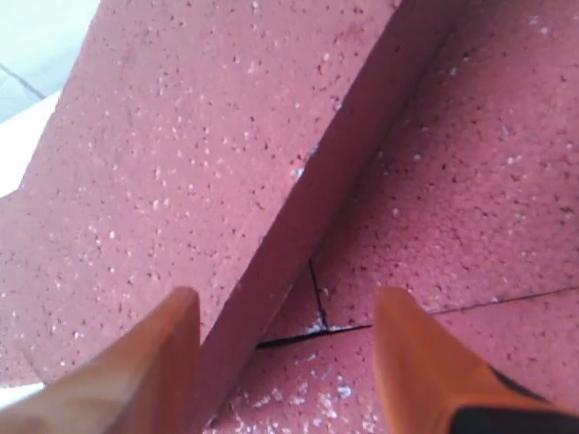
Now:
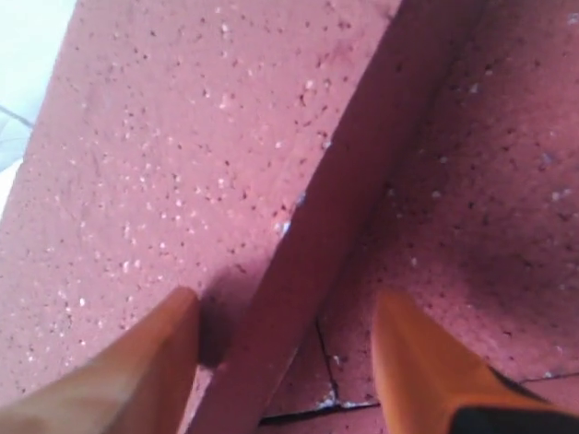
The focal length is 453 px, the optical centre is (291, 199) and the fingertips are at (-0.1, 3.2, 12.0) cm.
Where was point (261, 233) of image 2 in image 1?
[279, 177]
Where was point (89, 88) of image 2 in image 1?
[125, 48]
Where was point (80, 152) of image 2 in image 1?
[114, 104]
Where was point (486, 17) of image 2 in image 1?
[467, 14]
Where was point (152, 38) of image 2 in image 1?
[188, 8]
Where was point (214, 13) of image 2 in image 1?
out of view
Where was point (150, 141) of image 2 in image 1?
[183, 97]
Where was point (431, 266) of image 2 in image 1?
[409, 215]
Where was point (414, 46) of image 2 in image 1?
[411, 32]
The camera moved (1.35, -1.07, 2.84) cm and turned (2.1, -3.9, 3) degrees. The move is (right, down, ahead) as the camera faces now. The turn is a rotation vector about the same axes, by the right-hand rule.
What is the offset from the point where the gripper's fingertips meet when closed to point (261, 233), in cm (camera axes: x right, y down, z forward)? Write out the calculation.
Same point in image 1: (279, 177)
Lens distortion: small
Without the rotation = (279, 177) rotated by (-2.1, 3.9, -3) degrees = (309, 193)
Shift in x = 309 - 261 = 48 px
Pixels from centre = 309 - 291 = 18 px
Depth = (focal length * move right - pixels from centre * move ahead) / shift = (453 * 1.35 - 18 * 2.84) / 48 = (611.55 - 51.12) / 48 = 560.43 / 48 = 11.7 cm
Right of the camera = (x - centre x) * depth / focal length = (261 - 291) * 11.7 / 453 = -0.8 cm
Down from the camera = (y - centre y) * depth / focal length = (233 - 199) * 11.7 / 453 = 0.9 cm
From the fingertips = (right, down, depth) - fingertips = (-0.8, 0.9, 11.7) - (-0.1, 3.2, 12.0) = (-0.7, -2.3, -0.3) cm
Between the fingers? no
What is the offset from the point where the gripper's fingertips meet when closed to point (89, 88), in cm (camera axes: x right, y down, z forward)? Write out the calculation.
Same point in image 1: (125, 48)
Lens distortion: small
Without the rotation = (125, 48) rotated by (-2.1, 3.9, -3) degrees = (154, 77)
Shift in x = 154 - 89 = 65 px
Pixels from centre = 154 - 291 = -137 px
Depth = (focal length * move right - pixels from centre * move ahead) / shift = (453 * 1.35 - (-137) * 2.84) / 65 = (611.55 - (-389.08)) / 65 = 1000.63 / 65 = 15.4 cm
Right of the camera = (x - centre x) * depth / focal length = (89 - 291) * 15.4 / 453 = -6.9 cm
Down from the camera = (y - centre y) * depth / focal length = (88 - 199) * 15.4 / 453 = -3.8 cm
From the fingertips = (right, down, depth) - fingertips = (-6.9, -3.8, 15.4) - (-0.1, 3.2, 12.0) = (-6.8, -7.0, 3.4) cm
Between the fingers? no
